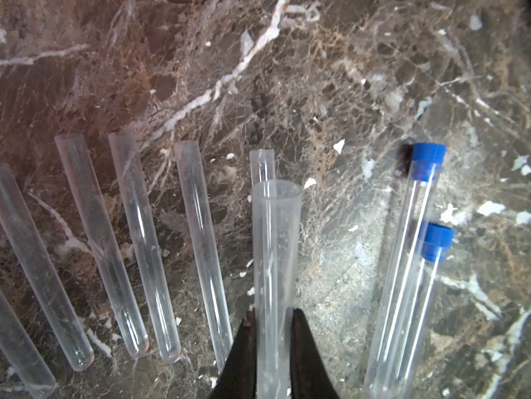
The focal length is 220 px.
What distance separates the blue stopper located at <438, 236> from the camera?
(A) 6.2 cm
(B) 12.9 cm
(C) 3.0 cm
B
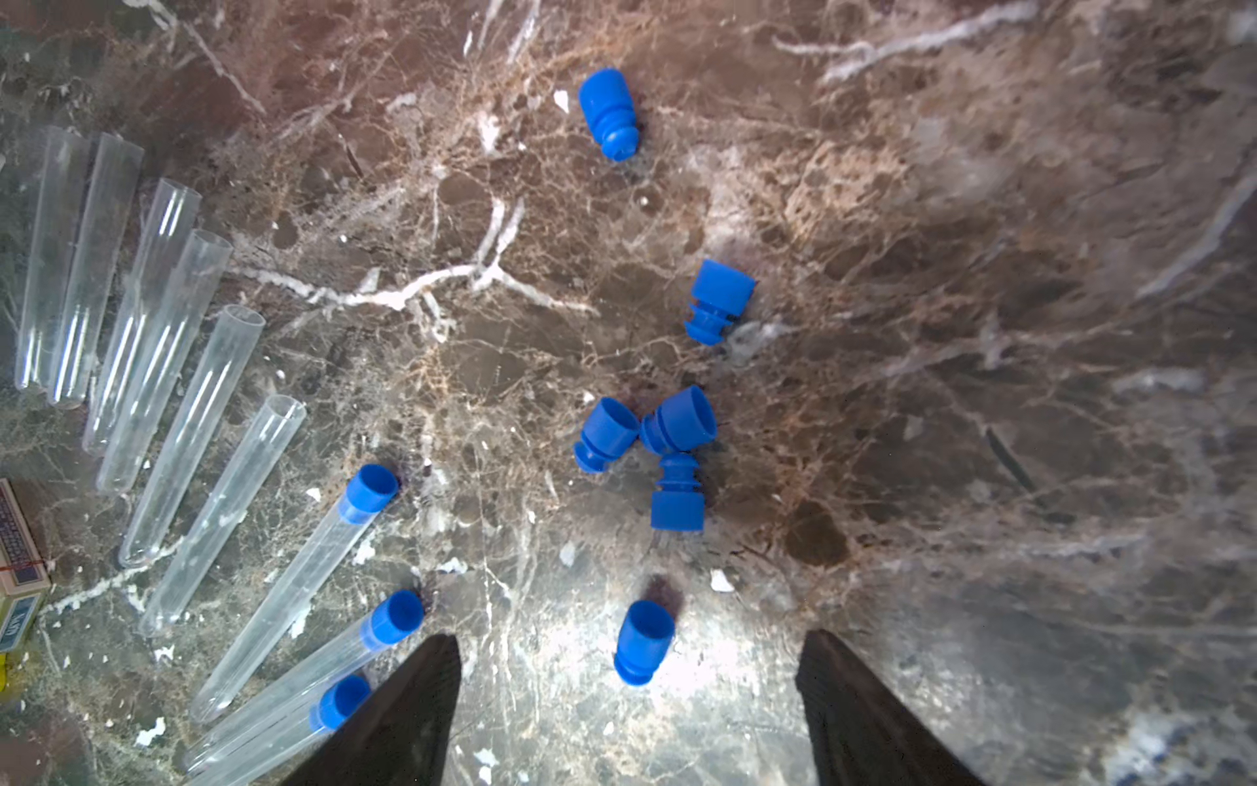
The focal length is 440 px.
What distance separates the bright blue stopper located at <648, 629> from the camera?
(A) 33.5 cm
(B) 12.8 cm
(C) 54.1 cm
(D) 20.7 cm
B
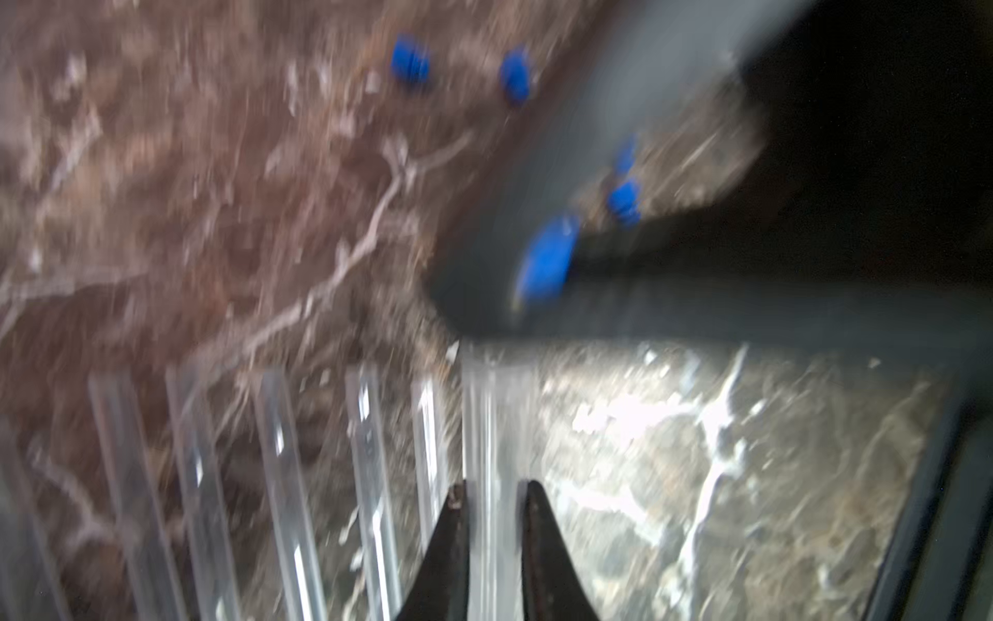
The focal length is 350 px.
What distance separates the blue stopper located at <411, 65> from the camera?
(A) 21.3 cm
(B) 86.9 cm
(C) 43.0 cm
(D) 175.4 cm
A
